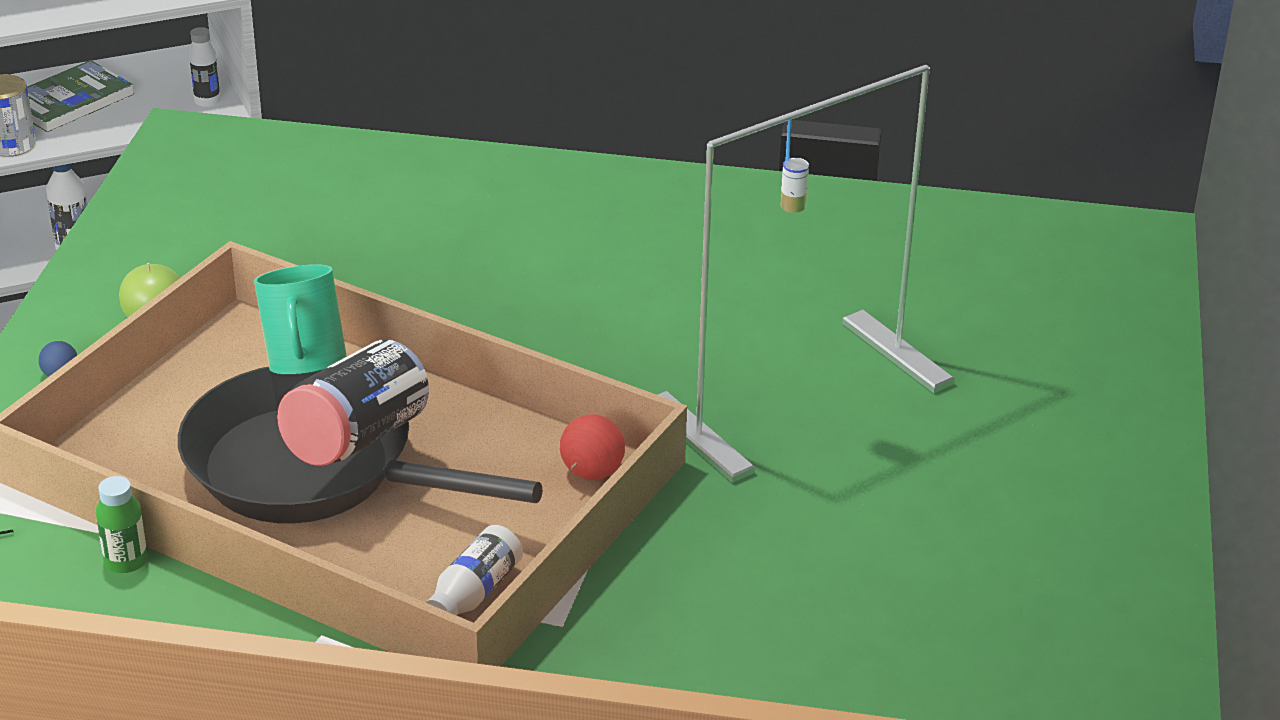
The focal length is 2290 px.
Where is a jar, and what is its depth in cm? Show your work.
Position in the image: (353, 403)
Opposite edges: (285, 440), (422, 366)
Size in pixels = √((422 - 285)² + (440 - 366)²) = 156 px
True size ≈ 16.4 cm
Distance = focal length × true size / size in pixels = 2290 × 16.4 / 156 = 240.7 cm
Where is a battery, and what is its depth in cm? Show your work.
Position in the image: (794, 185)
Opposite edges: (792, 212), (796, 158)
Size in pixels = √((796 - 792)² + (212 - 158)²) = 54 px
True size ≈ 5.6 cm
Distance = focal length × true size / size in pixels = 2290 × 5.6 / 54 = 237.5 cm
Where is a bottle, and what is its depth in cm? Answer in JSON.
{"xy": [120, 526], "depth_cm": 223.9}
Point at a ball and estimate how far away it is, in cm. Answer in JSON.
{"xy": [55, 356], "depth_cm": 250.2}
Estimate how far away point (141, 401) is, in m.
2.49
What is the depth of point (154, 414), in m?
2.48
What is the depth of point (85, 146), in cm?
360.9
